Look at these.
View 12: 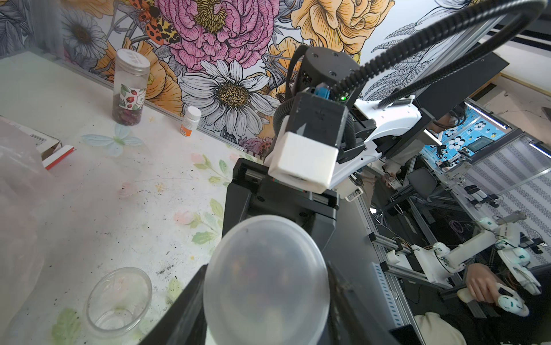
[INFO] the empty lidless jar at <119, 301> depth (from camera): 188mm
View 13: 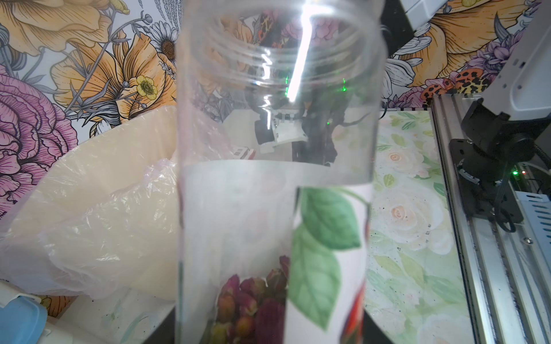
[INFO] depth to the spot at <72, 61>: 424mm
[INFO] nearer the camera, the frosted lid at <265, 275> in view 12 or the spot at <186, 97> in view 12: the frosted lid at <265, 275> in view 12
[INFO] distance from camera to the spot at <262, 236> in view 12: 86mm
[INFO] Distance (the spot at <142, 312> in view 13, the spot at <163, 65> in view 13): 613mm
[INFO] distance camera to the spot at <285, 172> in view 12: 104mm
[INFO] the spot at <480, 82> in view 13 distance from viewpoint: 545mm
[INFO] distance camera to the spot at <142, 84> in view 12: 465mm
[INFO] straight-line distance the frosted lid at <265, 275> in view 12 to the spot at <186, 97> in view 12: 713mm
